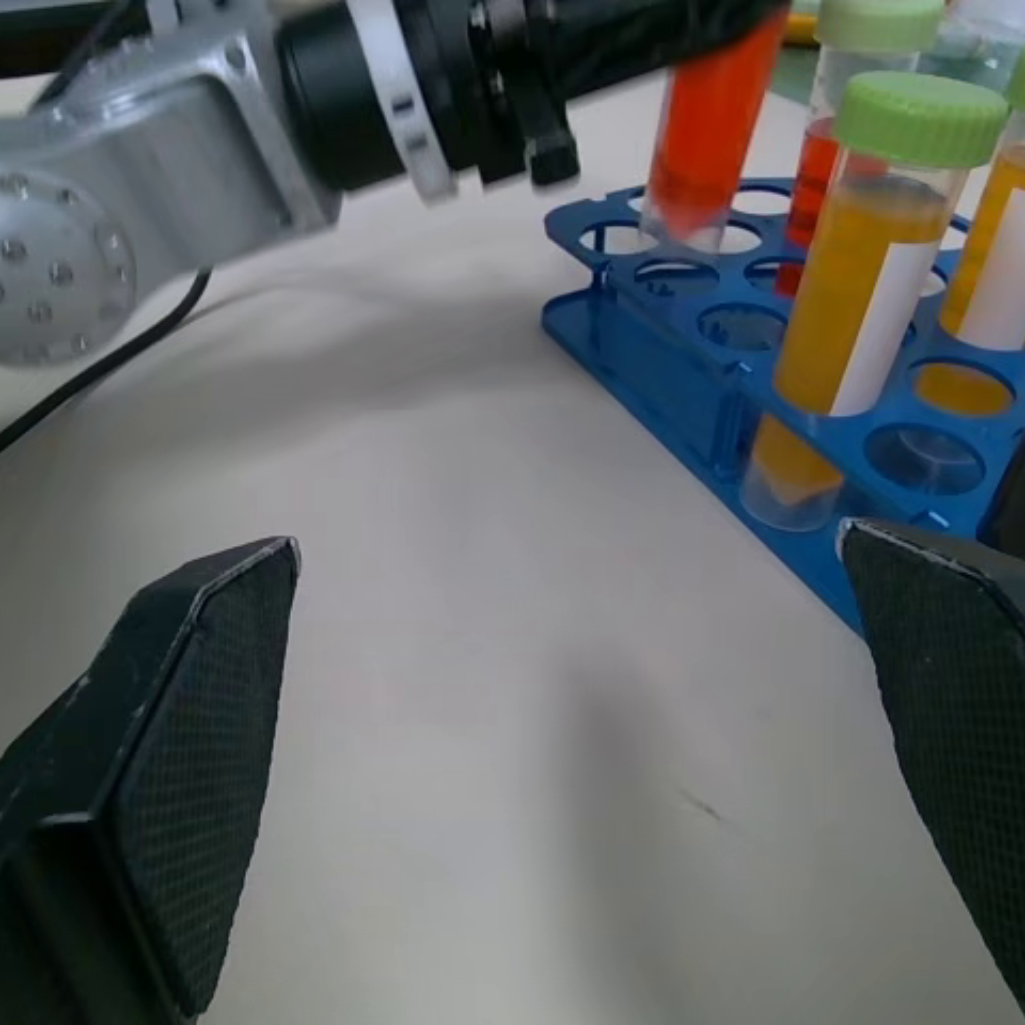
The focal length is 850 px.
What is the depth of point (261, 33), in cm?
21.2
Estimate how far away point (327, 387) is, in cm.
31.2
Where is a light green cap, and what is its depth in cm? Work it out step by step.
Pixel: (897, 116)
Edge pixels: (842, 103), (997, 134)
Span in pixels = sqrt((997 - 842)^2 + (134 - 103)^2) = 158 px
Real span: about 3.4 cm
Distance = focal length * real span / span in pixels = 850 * 3.4 / 158 = 18.3 cm
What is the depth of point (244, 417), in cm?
29.9
